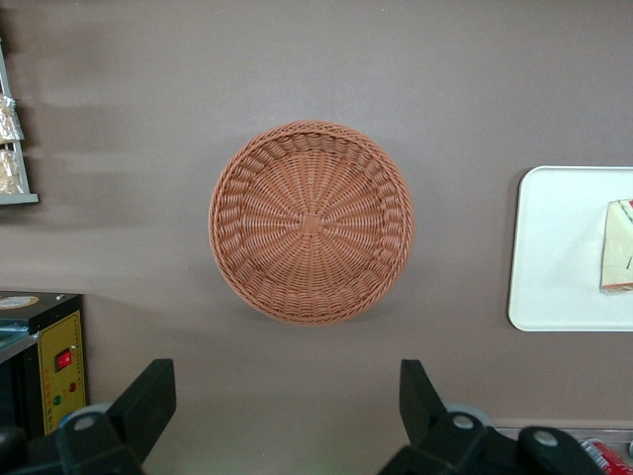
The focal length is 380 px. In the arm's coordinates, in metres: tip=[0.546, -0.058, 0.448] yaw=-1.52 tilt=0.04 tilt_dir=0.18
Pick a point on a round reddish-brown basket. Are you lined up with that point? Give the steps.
Round reddish-brown basket: pixel (311, 210)
Going straight down, the gripper lands at: (311, 240)
Offset right in the image ~ -0.001 m
Offset up in the image ~ 0.046 m
Image right, in the arm's axes = (cos(yaw), sin(yaw)) = (cos(-1.52), sin(-1.52)) = (0.051, -0.999)
Image up, in the arm's axes = (-sin(yaw), cos(yaw)) = (0.999, 0.051)
Move = offset right * image right + offset up * image up = -0.001 * (0.051, -0.999) + 0.046 * (0.999, 0.051) = (0.046, 0.003) m
New position = tip + move = (0.546, -0.058) + (0.046, 0.003) = (0.592, -0.055) m
Distance to move = sqrt(0.046**2 + 0.003**2) = 0.046 m
Lined up (within 0.02 m)? 0.046 >= 0.02, so no
